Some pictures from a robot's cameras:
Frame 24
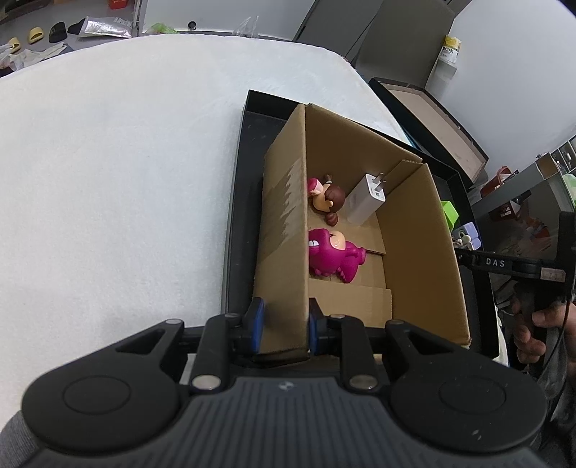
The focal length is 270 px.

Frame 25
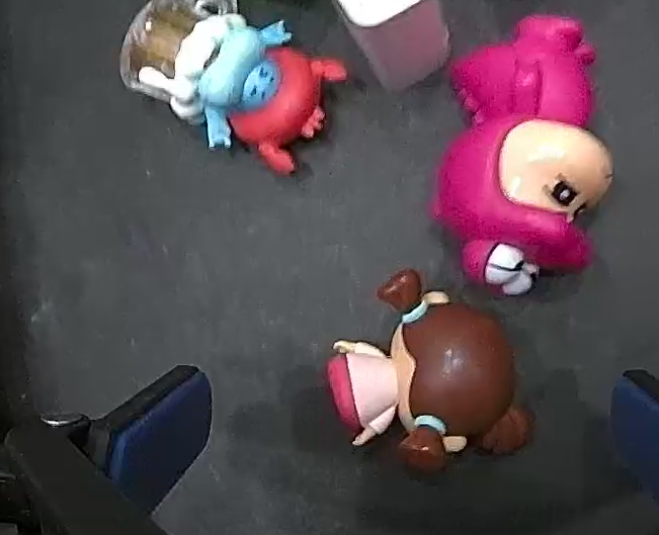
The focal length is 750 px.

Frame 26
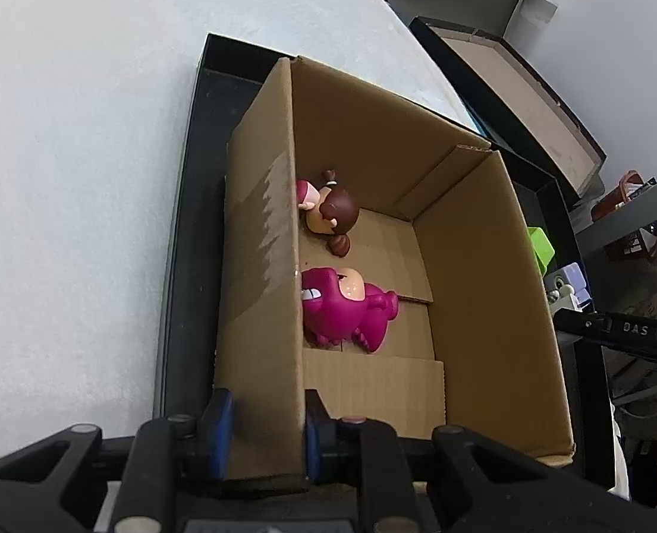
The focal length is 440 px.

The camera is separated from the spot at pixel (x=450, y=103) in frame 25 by 0.196 meters.
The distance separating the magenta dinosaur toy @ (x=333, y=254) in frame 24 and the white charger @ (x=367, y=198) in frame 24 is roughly 0.075 meters.
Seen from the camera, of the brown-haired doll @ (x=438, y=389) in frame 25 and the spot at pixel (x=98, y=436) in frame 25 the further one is the brown-haired doll @ (x=438, y=389) in frame 25.
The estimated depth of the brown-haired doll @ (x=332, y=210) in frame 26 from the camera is 0.263 meters.
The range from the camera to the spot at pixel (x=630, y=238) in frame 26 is 0.601 meters.
